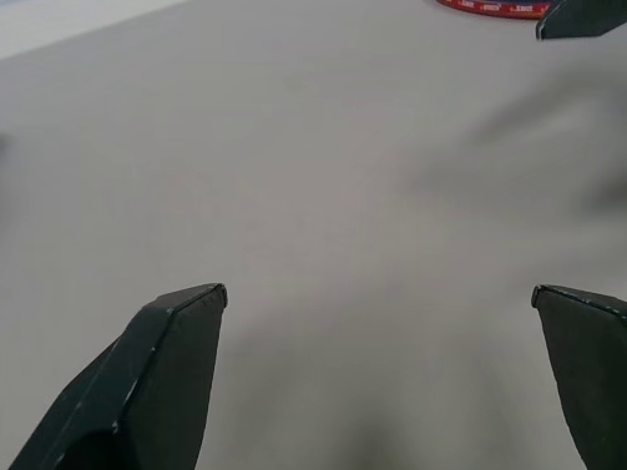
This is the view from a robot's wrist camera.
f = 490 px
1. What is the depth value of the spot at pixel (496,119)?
I'd say 26.3 cm.
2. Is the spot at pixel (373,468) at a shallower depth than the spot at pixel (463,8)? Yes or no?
Yes.
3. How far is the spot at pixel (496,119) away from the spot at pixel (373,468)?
~20.1 cm
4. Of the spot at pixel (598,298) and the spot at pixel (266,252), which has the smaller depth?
Going with the spot at pixel (598,298).
